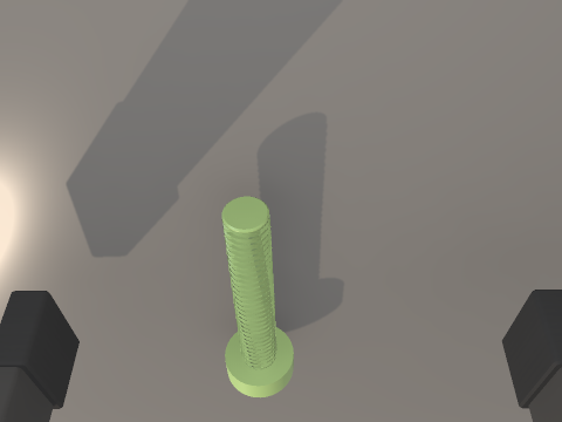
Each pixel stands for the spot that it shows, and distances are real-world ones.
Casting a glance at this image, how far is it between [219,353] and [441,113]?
0.10 metres

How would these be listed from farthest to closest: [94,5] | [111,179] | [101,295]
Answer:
[101,295] → [111,179] → [94,5]

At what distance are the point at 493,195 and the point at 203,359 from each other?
0.10 metres

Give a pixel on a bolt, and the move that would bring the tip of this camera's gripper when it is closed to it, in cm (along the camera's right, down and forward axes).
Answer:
[254, 303], offset (-0.8, -0.4, -0.2)

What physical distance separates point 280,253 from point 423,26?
0.07 m

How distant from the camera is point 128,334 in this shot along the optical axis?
0.17 meters

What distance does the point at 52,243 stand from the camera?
136mm

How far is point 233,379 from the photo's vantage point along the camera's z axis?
0.508 ft

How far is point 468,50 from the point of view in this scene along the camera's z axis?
3.88 inches

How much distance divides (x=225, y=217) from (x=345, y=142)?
0.03 meters

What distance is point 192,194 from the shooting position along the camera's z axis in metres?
0.12

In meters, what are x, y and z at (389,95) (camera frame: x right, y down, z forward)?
(0.020, -0.021, 0.105)

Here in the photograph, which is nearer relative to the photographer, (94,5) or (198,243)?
(94,5)

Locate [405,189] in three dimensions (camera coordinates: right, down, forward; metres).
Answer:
(0.027, -0.005, 0.124)

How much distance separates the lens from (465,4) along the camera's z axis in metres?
0.09

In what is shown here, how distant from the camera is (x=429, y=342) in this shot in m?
0.17

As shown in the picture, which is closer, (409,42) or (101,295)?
(409,42)

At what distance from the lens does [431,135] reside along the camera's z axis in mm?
112
